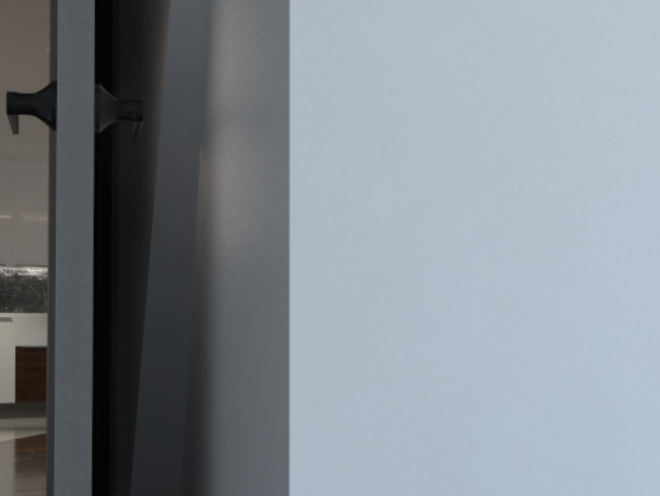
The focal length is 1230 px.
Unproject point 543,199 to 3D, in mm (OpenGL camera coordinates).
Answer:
(172, 40, -989)

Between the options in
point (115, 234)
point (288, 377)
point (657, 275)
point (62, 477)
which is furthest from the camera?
point (115, 234)

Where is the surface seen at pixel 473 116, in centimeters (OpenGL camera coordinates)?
(11, 11, -98)

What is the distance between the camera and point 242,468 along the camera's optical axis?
123 cm

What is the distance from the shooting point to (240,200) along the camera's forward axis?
1.27 meters

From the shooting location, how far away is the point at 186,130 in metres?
1.75

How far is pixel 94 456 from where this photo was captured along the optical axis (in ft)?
7.83

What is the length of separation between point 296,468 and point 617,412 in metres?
0.27

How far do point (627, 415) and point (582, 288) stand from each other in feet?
0.37

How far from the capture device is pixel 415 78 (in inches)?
38.3

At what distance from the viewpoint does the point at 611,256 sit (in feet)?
3.27

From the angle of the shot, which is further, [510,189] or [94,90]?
[94,90]

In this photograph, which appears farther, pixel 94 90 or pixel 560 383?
pixel 94 90

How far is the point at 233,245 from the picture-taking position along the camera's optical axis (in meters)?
1.33

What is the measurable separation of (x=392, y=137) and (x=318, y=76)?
7cm

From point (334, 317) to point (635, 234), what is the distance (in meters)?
0.26

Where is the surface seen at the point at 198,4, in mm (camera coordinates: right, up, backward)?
(-163, 313, -1662)

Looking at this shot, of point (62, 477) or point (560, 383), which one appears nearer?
point (560, 383)

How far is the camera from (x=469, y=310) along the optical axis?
3.18 feet

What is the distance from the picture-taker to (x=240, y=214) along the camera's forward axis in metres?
1.27

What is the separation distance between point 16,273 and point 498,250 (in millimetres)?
12553

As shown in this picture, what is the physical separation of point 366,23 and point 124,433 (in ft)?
4.41

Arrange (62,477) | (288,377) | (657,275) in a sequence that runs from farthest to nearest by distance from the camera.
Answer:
(62,477), (657,275), (288,377)
